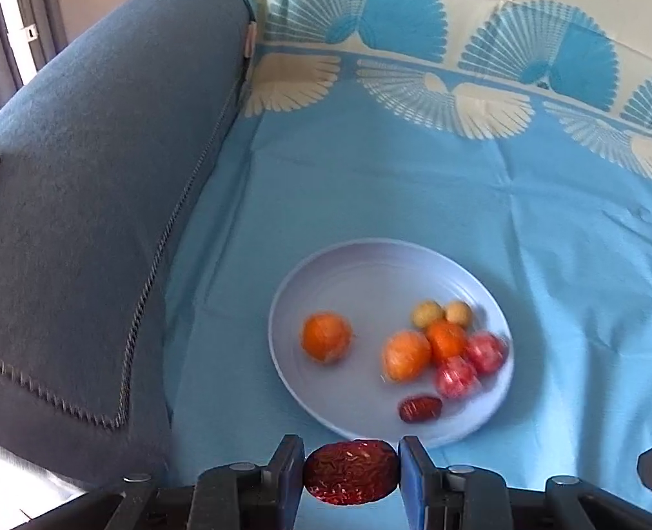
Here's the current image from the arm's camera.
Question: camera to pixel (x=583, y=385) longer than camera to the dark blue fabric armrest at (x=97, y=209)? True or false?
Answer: True

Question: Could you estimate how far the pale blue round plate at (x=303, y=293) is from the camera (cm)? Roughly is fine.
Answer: 40

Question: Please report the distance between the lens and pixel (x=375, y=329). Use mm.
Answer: 389

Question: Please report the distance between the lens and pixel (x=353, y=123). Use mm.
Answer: 604

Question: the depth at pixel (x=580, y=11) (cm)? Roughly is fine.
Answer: 59

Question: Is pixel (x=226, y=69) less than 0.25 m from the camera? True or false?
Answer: False

